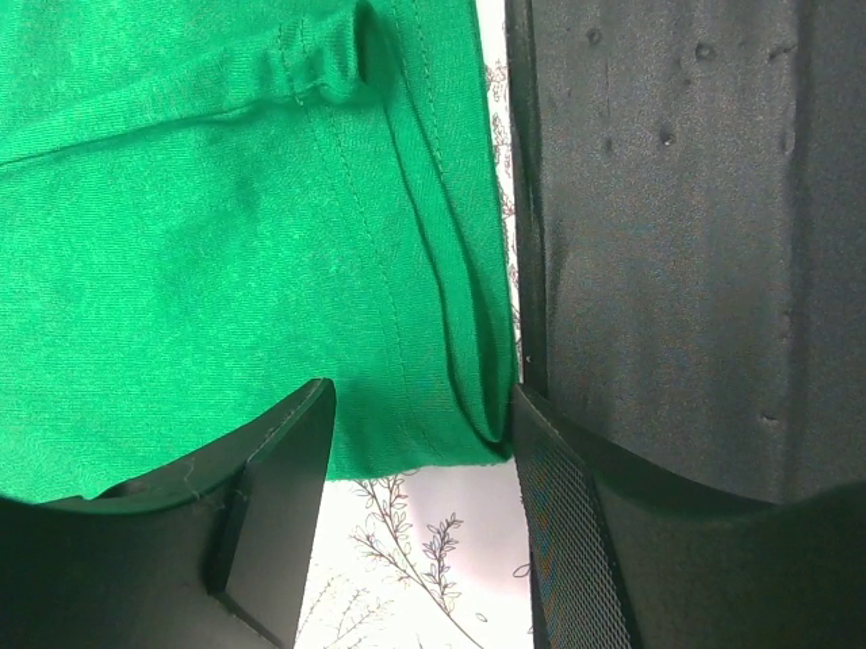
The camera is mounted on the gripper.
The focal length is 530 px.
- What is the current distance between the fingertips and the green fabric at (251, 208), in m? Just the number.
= 0.071
